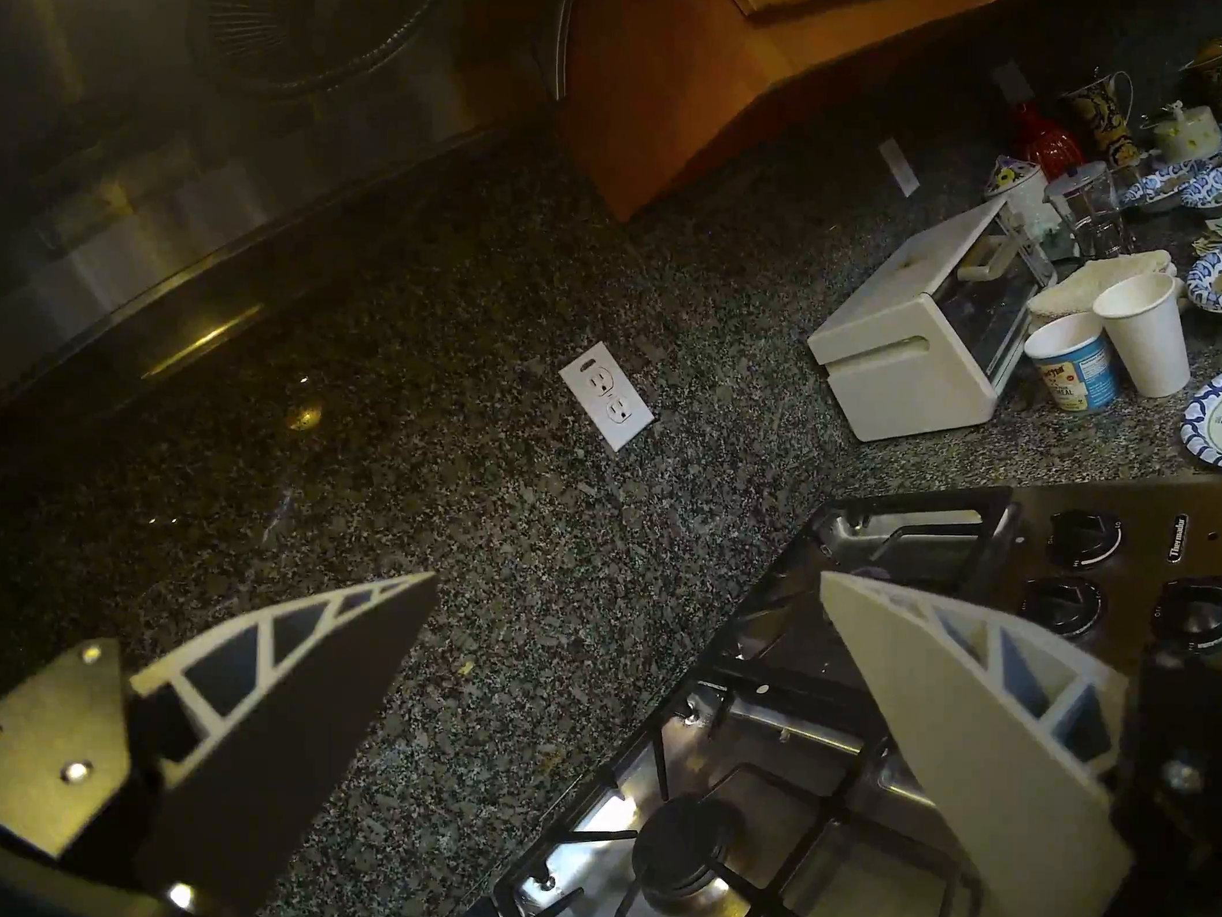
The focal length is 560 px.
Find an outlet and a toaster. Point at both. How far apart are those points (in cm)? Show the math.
Outlet: pixel (594, 377), depth ≈ 64.7 cm
Toaster: pixel (918, 353), depth ≈ 68.1 cm
Offset in the image plane ≈ 40.2 cm
Depth offset = 68.1 − 64.7 = 3.4 cm
Distance = √(offset in the image plane² + depth offset²) = √(40.2² + 3.4²) = 40.3 cm
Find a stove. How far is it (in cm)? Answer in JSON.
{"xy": [758, 855], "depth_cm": 36.4}
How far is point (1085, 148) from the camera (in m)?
1.156
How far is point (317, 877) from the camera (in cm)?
43.8
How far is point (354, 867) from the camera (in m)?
0.456
